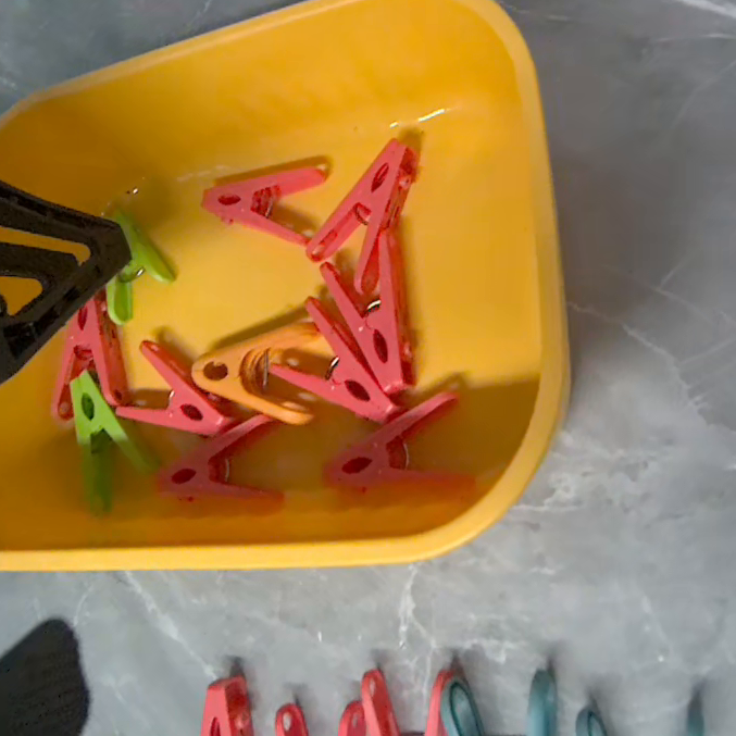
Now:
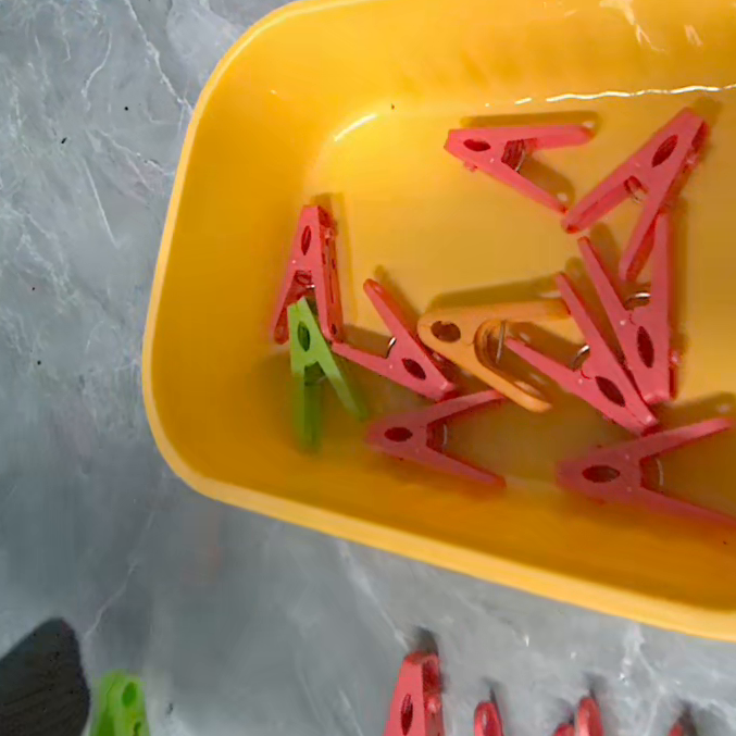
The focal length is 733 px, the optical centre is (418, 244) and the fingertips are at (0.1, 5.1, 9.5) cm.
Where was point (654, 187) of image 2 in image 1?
[375, 209]
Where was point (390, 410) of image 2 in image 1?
[175, 456]
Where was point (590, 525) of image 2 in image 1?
[357, 511]
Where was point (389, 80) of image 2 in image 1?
[143, 155]
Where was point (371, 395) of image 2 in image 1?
[157, 447]
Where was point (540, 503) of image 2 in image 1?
[315, 506]
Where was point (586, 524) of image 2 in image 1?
[354, 511]
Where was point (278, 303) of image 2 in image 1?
[60, 381]
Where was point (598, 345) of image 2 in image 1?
[344, 353]
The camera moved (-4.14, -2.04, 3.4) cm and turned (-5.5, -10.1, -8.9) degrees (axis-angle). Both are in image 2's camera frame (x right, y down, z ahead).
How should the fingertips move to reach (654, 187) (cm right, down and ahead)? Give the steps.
Same point in image 1: (375, 209)
Lens distortion: small
Without the rotation = (375, 209) rotated by (5.5, 10.1, 8.9) degrees = (516, 141)
Parallax in x = 516 − 654 = -138 px
Pixels from centre = 516 − 418 = 98 px
Depth = (focal length × move right − pixels from centre × move ahead) / parallax = (733 × (-4.14) − 98 × 3.4) / (-138) = (-3034.62 − 333.2) / (-138) = -3367.82 / (-138) = 24.4 cm
Right of the camera ≈ 7.8 cm
Down from the camera ≈ -1.7 cm
From the fingertips = (right, down, depth) − fingertips = (7.8, -1.7, 24.4) − (0.1, 5.1, 9.5) = (7.7, -6.8, 14.9) cm
Would the fingertips close on that exact spot? no
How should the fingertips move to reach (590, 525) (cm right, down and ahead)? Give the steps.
Same point in image 1: (357, 511)
Lens distortion: small
Without the rotation = (357, 511) rotated by (5.5, 10.1, 8.9) degrees = (452, 431)
Parallax in x = 452 − 590 = -138 px
Pixels from centre = 452 − 418 = 34 px
Depth = (focal length × move right − pixels from centre × move ahead) / parallax = (733 × (-4.14) − 34 × 3.4) / (-138) = (-3034.62 − 115.6) / (-138) = -3150.22 / (-138) = 22.8 cm
Right of the camera ≈ 5.4 cm
Down from the camera ≈ 8.2 cm
From the fingertips = (right, down, depth) − fingertips = (5.4, 8.2, 22.8) − (0.1, 5.1, 9.5) = (5.3, 3.1, 13.3) cm
Would the fingertips close on that exact spot? no
